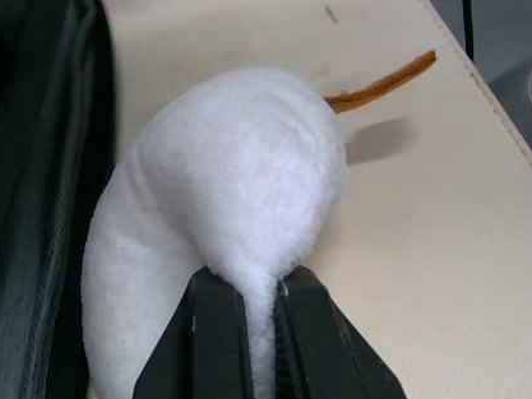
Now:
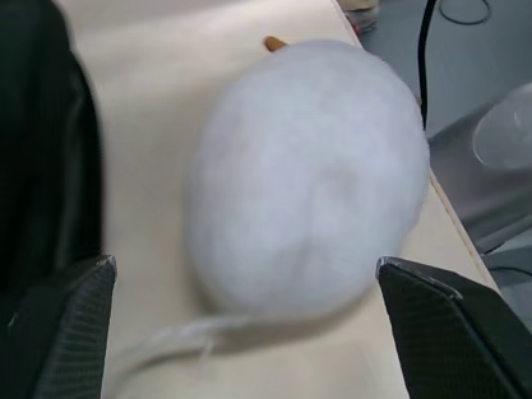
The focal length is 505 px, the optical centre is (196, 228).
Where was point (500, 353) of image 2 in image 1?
on the gripper
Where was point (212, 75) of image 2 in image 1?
out of view
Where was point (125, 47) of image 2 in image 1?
out of view
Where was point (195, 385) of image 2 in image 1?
hidden
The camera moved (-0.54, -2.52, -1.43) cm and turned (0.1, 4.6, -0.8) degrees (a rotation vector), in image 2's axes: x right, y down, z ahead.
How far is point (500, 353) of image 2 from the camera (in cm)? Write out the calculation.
In image 1: it moves with the camera, so can't triangulate
Estimated depth ≈ 6.4 cm
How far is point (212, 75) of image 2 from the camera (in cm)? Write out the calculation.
In image 1: out of view, so can't triangulate
Estimated depth ≈ 20.4 cm
